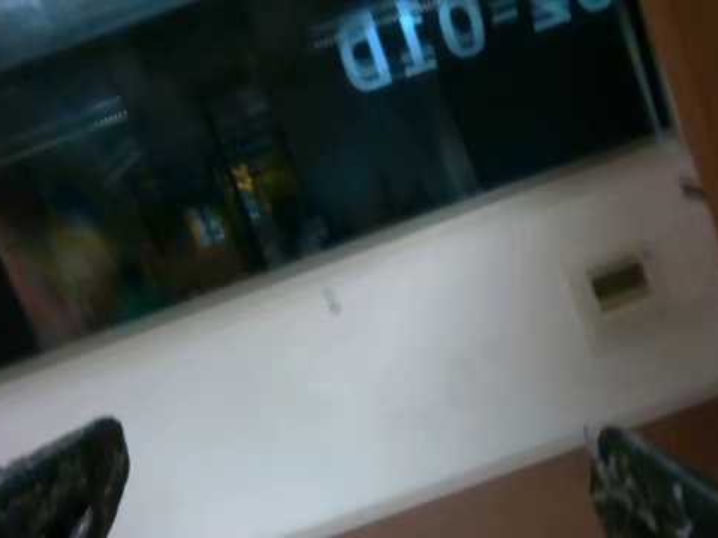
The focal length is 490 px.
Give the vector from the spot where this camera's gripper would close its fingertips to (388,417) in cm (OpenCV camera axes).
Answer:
(4.4, 19.5, 65.2)

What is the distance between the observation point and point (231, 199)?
72.7cm

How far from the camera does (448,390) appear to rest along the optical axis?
2.450 feet

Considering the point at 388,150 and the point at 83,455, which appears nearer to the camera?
the point at 83,455

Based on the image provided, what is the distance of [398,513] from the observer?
70.0cm

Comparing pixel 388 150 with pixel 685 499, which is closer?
pixel 685 499

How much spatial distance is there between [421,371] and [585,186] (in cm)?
37.2

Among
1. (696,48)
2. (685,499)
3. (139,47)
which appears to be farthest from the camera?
(139,47)

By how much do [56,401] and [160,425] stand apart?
159 millimetres

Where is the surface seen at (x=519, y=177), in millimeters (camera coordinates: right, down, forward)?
(241, -138, 725)

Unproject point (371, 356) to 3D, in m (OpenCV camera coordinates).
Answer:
(0.019, 0.133, 0.737)

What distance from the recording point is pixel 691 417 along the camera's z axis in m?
0.675

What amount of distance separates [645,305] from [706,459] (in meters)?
0.236

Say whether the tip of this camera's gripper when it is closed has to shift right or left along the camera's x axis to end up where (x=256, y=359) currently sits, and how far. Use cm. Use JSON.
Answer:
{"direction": "left", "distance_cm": 15.4}

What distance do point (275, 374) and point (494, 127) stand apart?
49.2cm

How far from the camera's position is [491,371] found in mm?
747

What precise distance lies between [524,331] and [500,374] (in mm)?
76

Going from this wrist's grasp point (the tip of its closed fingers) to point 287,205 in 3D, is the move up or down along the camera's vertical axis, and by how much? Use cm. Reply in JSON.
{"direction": "up", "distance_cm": 13.0}

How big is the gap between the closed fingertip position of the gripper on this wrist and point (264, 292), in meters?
0.643

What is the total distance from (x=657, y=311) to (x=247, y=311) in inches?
24.75

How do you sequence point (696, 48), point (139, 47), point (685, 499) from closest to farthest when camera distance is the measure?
point (685, 499) → point (696, 48) → point (139, 47)

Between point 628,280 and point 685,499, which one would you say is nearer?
point 685,499

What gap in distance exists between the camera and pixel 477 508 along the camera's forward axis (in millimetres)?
648

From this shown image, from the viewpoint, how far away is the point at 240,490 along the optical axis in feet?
2.456

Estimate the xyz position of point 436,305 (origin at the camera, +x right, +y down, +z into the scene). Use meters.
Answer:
(0.116, 0.055, 0.732)

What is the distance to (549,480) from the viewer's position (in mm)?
655

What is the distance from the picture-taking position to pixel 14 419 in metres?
0.727
